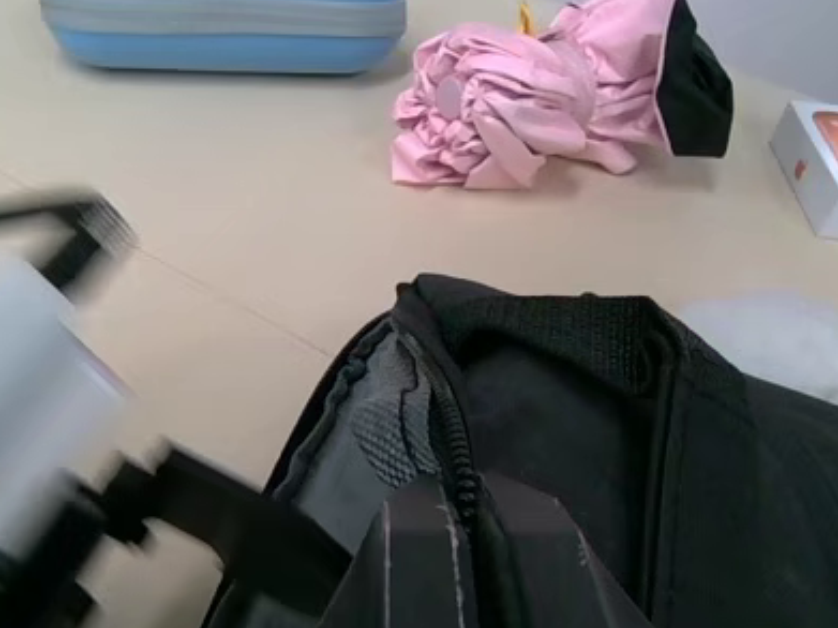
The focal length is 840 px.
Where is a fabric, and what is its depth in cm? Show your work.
Pixel: (500, 99)
Endpoints: (398, 120), (714, 61)
Apparent size = sqrt((714 - 398)^2 + (120 - 61)^2) = 321 px
Actual size ≈ 15.6 cm
Distance = focal length * actual size / apparent size = 840 * 15.6 / 321 = 40.8 cm
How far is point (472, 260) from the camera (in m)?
0.374
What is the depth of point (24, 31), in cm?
47.8
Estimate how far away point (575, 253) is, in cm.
38.5
